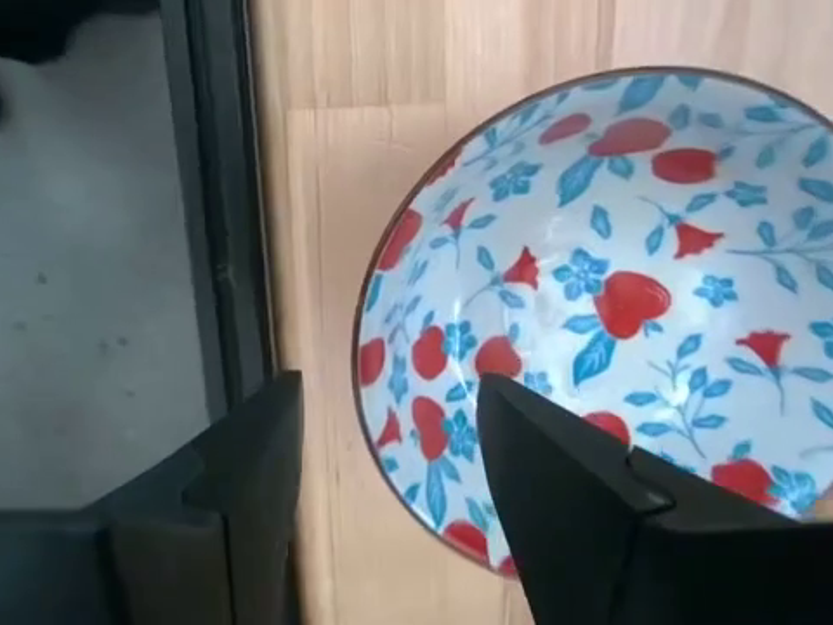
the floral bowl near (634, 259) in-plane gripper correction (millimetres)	71 to the right, 15 up
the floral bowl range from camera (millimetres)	155
